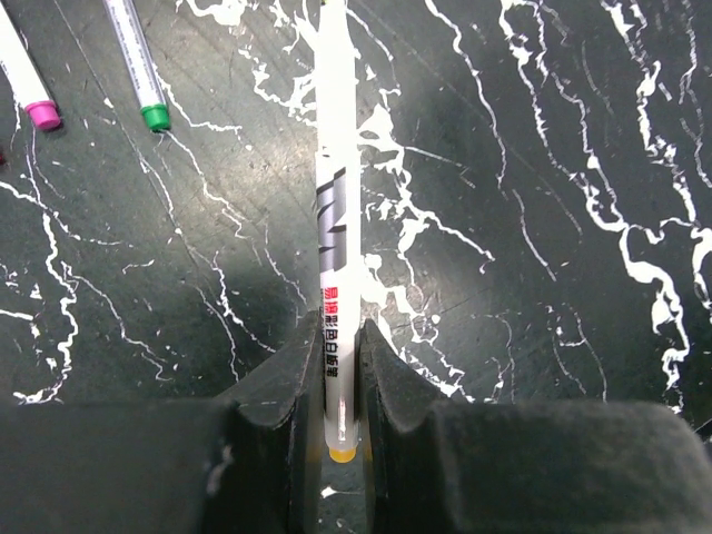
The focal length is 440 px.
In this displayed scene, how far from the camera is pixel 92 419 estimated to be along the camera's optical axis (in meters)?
0.034

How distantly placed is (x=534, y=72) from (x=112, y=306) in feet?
0.761

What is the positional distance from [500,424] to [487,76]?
22.3 centimetres

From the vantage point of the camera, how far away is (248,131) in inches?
7.58

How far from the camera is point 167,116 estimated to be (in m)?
0.179

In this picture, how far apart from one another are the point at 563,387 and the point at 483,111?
15.3 centimetres

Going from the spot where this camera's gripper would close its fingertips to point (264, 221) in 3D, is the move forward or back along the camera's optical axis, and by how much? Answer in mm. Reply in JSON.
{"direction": "forward", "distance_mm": 47}

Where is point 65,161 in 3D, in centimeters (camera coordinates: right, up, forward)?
(-11.6, 4.4, 17.6)

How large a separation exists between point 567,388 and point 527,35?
189 millimetres

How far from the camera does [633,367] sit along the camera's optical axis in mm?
247

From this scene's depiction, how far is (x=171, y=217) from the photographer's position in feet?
0.612

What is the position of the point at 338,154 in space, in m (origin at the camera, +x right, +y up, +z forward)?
(-0.002, 0.024, 0.092)

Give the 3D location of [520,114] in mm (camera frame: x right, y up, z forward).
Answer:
(88, 80, 223)

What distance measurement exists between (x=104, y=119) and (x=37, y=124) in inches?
0.92

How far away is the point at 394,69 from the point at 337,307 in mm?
145

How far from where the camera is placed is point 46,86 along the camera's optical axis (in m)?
0.170

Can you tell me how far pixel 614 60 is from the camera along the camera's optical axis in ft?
0.771

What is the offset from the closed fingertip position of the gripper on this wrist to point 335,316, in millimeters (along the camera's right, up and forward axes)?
(-1, 7, -39)

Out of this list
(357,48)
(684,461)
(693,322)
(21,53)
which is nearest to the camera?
(684,461)

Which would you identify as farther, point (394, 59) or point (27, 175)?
point (394, 59)

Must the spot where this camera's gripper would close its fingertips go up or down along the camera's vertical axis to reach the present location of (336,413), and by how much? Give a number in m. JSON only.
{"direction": "down", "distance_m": 0.021}

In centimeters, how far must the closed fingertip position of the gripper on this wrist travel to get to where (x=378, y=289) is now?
6.3

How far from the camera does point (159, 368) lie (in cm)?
18.8

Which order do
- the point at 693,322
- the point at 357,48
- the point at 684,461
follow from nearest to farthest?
the point at 684,461
the point at 357,48
the point at 693,322

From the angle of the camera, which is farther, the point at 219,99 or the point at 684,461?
the point at 219,99

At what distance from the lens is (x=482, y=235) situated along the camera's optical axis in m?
0.221

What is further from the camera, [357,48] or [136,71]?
[357,48]
